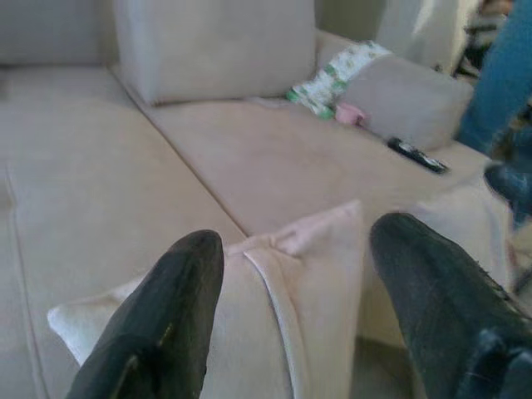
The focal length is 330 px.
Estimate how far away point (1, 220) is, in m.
0.429
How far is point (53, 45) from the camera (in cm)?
91.7
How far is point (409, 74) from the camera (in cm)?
92.2
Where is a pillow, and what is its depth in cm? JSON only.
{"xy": [187, 50], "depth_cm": 84.1}
